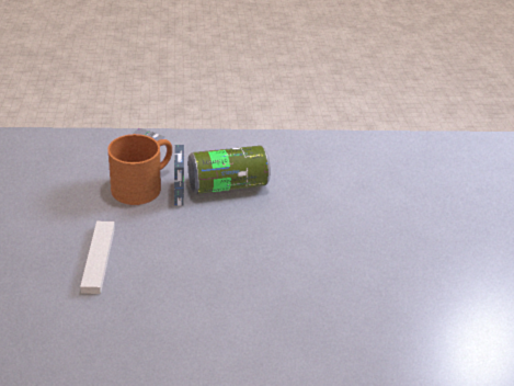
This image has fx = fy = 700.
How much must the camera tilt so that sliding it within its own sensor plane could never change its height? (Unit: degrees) 51 deg
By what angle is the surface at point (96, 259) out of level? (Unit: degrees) 0 deg
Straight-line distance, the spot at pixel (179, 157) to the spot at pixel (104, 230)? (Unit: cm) 15.6 cm
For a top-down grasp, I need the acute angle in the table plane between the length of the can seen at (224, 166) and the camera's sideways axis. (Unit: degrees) 16 deg
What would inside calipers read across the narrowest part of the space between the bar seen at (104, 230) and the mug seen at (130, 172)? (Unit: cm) 5.7 cm
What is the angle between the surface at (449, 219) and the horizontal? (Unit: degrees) 0 deg
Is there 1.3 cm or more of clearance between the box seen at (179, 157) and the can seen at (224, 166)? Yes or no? No
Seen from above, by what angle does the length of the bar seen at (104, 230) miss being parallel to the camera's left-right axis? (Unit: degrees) 89 deg
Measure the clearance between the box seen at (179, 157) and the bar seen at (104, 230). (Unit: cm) 10.1 cm
